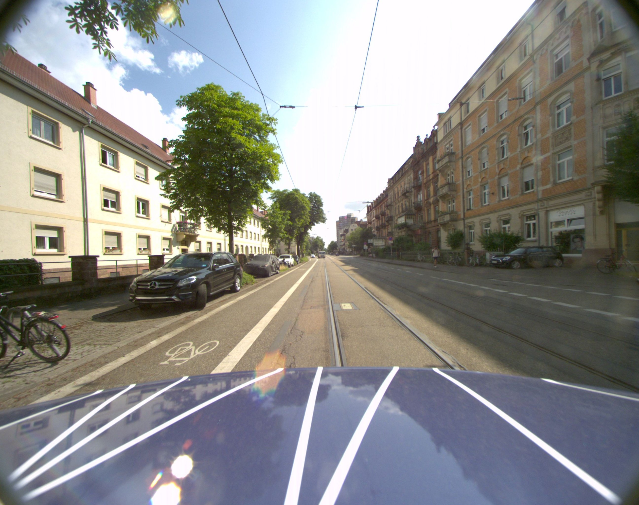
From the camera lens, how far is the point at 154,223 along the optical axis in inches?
776

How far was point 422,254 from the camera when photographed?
95.6ft

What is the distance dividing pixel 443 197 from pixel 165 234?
3359 cm

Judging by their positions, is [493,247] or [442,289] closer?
[442,289]

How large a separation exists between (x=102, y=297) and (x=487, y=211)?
3046 cm

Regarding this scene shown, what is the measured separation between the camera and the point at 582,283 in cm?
956

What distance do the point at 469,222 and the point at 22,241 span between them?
1411 inches

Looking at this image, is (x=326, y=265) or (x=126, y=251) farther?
(x=326, y=265)

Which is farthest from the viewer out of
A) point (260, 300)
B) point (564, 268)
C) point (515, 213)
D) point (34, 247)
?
point (515, 213)

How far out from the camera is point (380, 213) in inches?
2711

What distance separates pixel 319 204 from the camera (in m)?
42.0

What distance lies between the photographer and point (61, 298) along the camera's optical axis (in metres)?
7.44

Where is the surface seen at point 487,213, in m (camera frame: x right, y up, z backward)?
(17.31, 4.35, -23.30)

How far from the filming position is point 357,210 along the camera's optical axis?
22.3 metres

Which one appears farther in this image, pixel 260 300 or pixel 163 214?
pixel 163 214

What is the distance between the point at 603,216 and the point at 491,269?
6.82 metres

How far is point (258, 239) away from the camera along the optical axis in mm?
50798

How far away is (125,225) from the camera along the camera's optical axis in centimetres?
1683

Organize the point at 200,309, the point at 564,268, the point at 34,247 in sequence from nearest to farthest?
the point at 200,309 < the point at 34,247 < the point at 564,268

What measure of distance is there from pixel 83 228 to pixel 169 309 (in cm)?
1350

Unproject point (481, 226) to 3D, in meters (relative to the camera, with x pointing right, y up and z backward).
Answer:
(17.49, 3.12, -24.49)

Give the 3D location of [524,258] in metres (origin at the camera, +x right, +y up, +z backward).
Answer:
(13.14, -0.20, -14.48)

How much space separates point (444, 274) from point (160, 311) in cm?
1489
